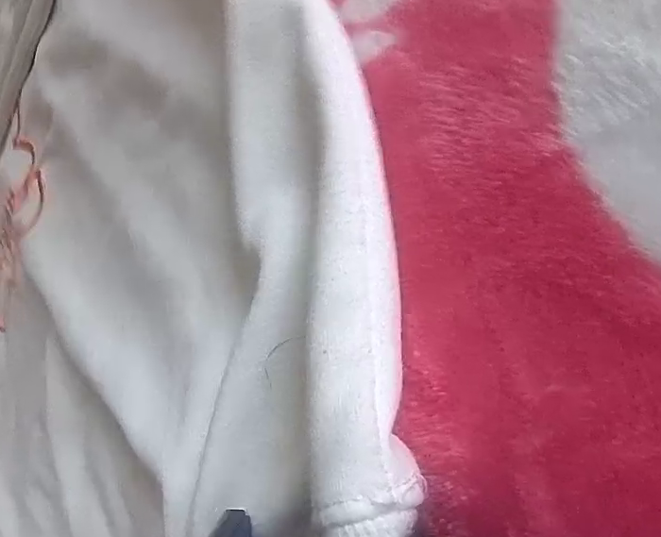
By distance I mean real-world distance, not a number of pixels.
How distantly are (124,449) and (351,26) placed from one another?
15.8 cm

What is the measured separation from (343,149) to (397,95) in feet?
0.060

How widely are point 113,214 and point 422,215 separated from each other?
0.474 ft

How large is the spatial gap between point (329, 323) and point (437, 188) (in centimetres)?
3.6

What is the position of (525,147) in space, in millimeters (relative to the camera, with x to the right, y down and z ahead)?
(36, -23, 125)

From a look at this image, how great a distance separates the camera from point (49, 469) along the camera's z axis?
30.5 centimetres

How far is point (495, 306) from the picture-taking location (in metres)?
0.128

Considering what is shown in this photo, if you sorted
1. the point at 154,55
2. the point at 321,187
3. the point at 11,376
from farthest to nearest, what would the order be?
the point at 11,376 > the point at 154,55 > the point at 321,187

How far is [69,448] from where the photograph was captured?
280mm

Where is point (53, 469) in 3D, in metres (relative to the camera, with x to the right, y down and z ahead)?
(-0.130, 0.091, 0.301)

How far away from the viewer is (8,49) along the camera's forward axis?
1.265 ft

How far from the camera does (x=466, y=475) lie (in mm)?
124

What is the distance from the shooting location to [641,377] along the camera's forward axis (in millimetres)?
106

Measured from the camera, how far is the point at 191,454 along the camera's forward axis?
0.541 ft

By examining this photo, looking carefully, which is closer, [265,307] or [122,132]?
[265,307]

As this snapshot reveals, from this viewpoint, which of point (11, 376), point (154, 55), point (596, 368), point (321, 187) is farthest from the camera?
point (11, 376)

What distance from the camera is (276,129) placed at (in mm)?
148

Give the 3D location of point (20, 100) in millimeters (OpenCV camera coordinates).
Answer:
(-178, -102, 373)

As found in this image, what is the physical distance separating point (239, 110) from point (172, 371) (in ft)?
0.243

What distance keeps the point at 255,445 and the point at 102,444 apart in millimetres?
134

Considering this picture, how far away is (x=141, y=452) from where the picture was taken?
0.656 feet

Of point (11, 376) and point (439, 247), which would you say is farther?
point (11, 376)

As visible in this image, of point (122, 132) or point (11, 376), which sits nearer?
point (122, 132)
